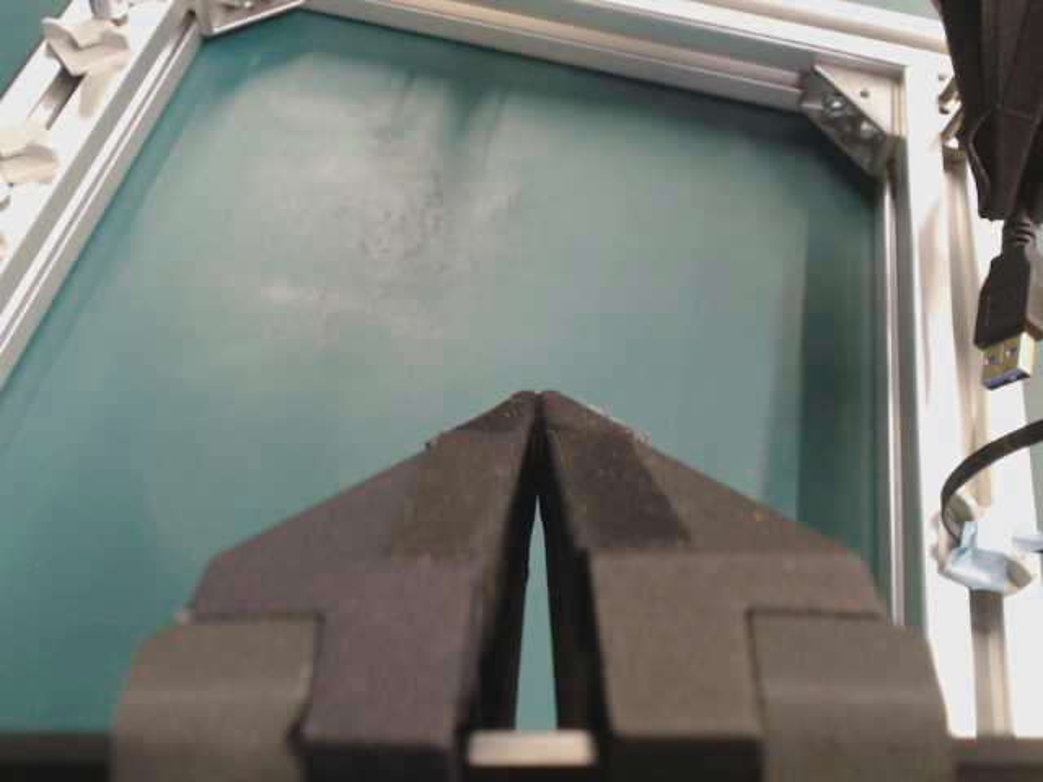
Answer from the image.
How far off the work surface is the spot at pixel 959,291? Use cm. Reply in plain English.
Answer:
The spot at pixel 959,291 is 2.0 cm above the work surface.
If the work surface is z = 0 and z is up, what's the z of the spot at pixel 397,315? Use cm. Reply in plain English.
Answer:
The spot at pixel 397,315 is 0.0 cm above the work surface.
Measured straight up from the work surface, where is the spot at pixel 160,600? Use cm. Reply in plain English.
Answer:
Measured up from the work surface, the spot at pixel 160,600 is at 0.0 cm.
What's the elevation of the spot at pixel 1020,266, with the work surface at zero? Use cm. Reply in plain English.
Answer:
Relative to the work surface, the height of the spot at pixel 1020,266 is 7.0 cm.
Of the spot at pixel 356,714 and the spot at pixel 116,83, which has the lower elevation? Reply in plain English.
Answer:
The one that's lower is the spot at pixel 116,83.
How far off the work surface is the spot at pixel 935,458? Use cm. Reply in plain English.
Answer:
The spot at pixel 935,458 is 2.5 cm above the work surface.
